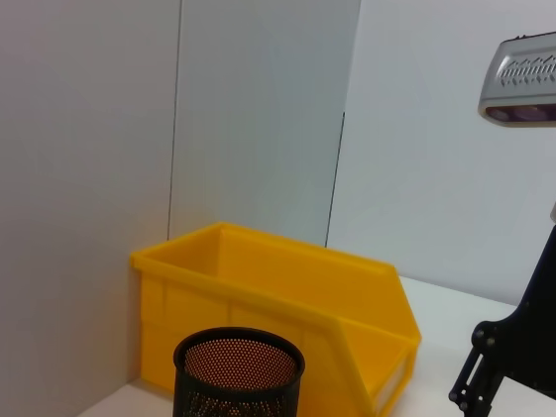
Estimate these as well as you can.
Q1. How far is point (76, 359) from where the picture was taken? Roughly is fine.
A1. 452 mm

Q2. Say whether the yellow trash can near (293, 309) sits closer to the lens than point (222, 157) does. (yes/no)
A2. yes

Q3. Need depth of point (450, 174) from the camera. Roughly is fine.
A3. 824 mm

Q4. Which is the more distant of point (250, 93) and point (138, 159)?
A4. point (250, 93)

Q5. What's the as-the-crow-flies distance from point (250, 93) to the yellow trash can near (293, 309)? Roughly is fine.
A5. 261 mm

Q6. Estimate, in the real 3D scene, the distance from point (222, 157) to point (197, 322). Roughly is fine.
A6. 177 mm

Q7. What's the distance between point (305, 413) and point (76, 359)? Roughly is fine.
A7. 175 mm

